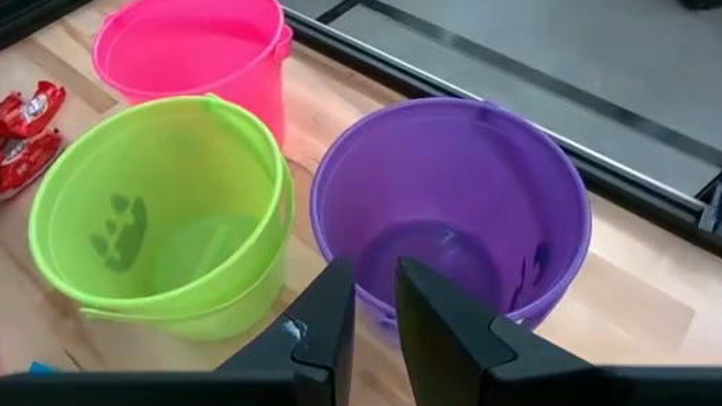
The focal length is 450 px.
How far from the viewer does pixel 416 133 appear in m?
0.300

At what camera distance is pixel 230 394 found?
0.111ft

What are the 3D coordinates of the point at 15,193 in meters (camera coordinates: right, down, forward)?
(-0.320, -0.009, 0.401)

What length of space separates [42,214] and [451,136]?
0.254m

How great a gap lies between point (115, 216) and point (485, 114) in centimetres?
26.3

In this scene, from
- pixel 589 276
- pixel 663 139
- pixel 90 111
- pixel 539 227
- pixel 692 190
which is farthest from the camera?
pixel 663 139

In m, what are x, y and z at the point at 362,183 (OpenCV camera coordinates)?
(0.001, -0.013, 0.309)

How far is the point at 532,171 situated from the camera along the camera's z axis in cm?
28.1

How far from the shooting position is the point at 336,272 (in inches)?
3.66

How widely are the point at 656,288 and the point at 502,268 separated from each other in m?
0.112

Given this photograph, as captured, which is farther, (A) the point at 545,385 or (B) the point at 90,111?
(B) the point at 90,111

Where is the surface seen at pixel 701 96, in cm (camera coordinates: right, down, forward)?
(119.0, -37.3, 161.6)

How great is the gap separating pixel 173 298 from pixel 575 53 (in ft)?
6.254

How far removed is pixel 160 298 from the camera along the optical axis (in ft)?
0.708

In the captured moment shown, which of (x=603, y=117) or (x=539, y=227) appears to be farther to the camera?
(x=603, y=117)

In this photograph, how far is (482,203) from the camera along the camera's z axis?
0.328m

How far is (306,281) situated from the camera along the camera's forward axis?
34.5 cm

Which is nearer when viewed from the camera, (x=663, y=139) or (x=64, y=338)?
(x=64, y=338)

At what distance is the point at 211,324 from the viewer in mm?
272

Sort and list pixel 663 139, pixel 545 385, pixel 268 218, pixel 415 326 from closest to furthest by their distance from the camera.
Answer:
pixel 545 385, pixel 415 326, pixel 268 218, pixel 663 139

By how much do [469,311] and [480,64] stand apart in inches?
71.66

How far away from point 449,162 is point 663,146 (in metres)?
1.502

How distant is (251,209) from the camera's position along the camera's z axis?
0.356 m
